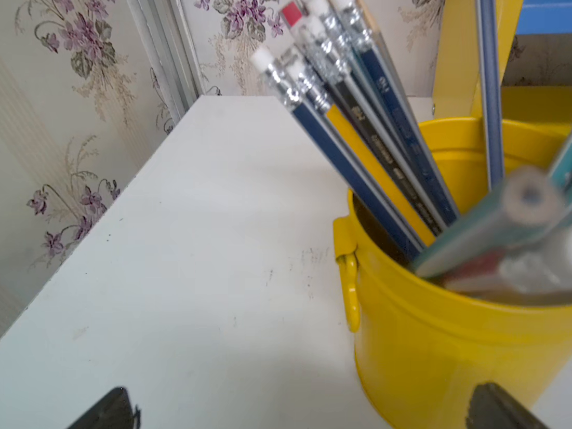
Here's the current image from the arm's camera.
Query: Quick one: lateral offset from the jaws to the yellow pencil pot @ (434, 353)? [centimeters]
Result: 4.3 to the right
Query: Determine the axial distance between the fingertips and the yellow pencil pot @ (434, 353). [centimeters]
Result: 2.1
